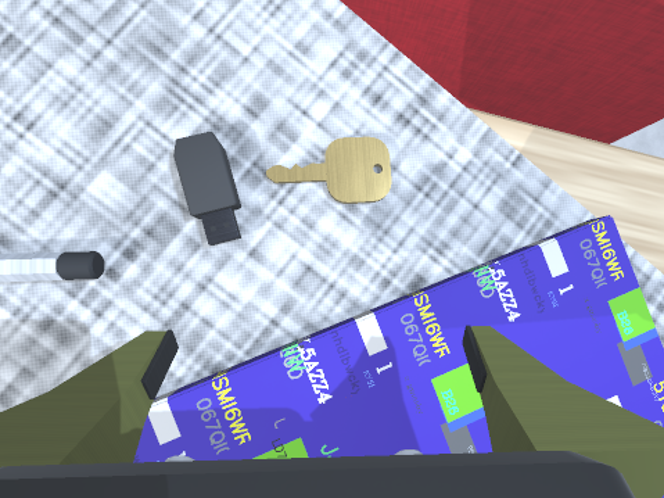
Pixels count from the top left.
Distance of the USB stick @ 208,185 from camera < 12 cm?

Nope.

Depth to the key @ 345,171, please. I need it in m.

0.17 m.

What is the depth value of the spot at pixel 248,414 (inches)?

6 in.

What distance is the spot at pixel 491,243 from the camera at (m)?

0.17 m.

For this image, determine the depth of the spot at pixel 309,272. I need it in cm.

17 cm.

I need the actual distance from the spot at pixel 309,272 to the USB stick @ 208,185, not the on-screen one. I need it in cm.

5 cm.

